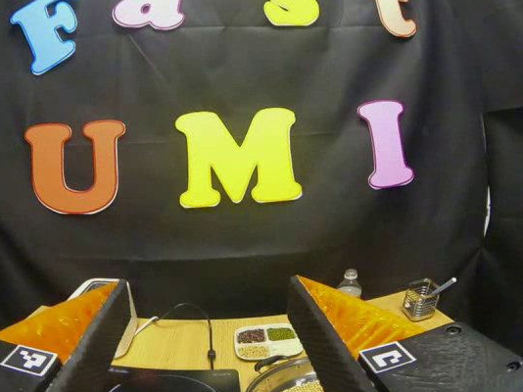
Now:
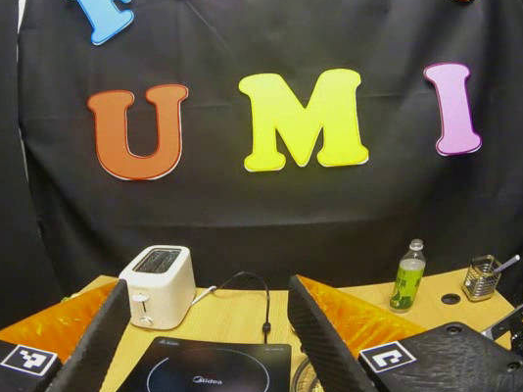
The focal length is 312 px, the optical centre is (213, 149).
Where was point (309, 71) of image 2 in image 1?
[245, 109]
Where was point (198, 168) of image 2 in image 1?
[134, 203]
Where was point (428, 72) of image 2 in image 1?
[362, 109]
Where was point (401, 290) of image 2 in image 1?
hidden
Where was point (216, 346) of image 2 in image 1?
[164, 373]
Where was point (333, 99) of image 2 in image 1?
[267, 138]
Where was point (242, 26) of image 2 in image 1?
[182, 63]
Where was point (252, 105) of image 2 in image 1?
[188, 143]
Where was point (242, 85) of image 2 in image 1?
[179, 123]
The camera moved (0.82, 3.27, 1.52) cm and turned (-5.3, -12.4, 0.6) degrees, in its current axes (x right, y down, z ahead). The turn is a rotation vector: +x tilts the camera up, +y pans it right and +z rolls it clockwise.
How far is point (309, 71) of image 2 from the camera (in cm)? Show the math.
In image 1: (245, 109)
Lens distortion: too large to triangulate
Estimated depth ~ 77.6 cm
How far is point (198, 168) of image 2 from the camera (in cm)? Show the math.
In image 1: (134, 203)
Lens distortion: too large to triangulate
Estimated depth ~ 82.8 cm
